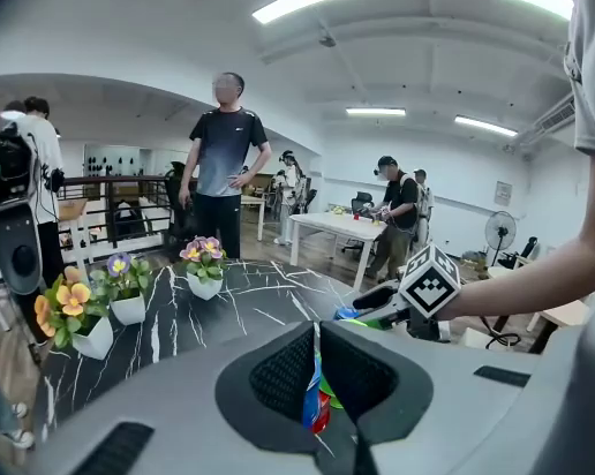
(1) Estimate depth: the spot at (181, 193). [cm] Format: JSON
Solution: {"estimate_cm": 112.7}
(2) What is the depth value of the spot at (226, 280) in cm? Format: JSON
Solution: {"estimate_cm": 51.2}
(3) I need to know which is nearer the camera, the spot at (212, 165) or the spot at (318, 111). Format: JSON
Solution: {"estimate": "spot at (212, 165)"}
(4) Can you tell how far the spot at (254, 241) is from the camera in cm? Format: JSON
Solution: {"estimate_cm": 304.1}
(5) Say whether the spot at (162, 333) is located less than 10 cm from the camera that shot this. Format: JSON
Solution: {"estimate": false}
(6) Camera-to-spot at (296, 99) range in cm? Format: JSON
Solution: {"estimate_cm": 352.4}
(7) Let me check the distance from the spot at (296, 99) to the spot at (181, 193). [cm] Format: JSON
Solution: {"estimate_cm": 389.1}
